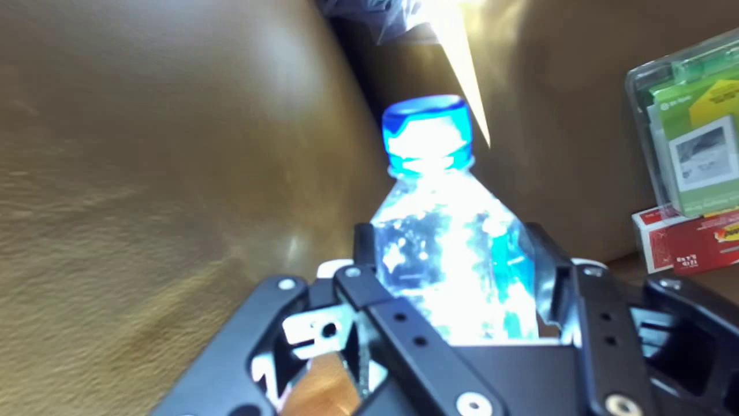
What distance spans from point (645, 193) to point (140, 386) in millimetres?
360

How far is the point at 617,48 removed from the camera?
307mm

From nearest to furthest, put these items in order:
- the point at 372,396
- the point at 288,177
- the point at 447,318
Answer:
the point at 372,396
the point at 447,318
the point at 288,177

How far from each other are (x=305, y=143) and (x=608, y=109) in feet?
0.77

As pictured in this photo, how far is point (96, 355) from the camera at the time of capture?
0.425 feet

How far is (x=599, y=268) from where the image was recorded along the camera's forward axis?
0.420 ft

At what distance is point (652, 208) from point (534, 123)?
0.12 meters

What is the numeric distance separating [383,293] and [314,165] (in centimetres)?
14.9

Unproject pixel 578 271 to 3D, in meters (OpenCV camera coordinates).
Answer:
(0.062, 0.019, 0.126)

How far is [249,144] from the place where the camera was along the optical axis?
201 mm

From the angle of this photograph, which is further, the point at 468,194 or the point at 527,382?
the point at 468,194

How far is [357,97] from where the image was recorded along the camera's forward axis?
35.3 centimetres

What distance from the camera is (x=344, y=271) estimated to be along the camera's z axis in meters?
0.12

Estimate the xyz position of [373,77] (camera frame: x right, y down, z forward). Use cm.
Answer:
(0.2, -11.3, 36.4)

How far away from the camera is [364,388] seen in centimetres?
10.6

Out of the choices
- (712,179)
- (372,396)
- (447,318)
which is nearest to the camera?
(372,396)

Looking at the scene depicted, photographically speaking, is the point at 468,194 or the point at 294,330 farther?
the point at 468,194

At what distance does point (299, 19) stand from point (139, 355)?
23.0 cm

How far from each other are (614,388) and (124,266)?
0.14 meters

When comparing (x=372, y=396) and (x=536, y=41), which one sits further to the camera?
(x=536, y=41)

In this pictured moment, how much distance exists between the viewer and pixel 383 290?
0.374 feet

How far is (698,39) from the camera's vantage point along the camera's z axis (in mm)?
290

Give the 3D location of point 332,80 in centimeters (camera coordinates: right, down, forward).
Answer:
(-2.9, -9.5, 31.1)
